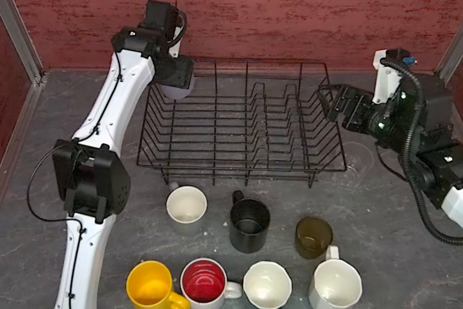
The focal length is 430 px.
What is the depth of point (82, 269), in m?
0.647
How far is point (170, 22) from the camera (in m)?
0.802
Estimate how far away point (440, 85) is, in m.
0.576
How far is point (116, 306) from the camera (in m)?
0.830
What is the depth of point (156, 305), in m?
0.745
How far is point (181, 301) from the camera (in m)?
0.763
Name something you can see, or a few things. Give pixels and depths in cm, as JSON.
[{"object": "black mug", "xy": [249, 219], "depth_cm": 91.3}, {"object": "white mug green handle", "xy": [268, 285], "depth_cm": 82.5}, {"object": "white mug red inside", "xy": [205, 283], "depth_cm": 85.6}, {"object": "yellow mug", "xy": [149, 284], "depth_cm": 84.0}, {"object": "white mug grey outside", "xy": [184, 203], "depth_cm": 90.9}]
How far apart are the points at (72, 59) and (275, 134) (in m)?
0.638
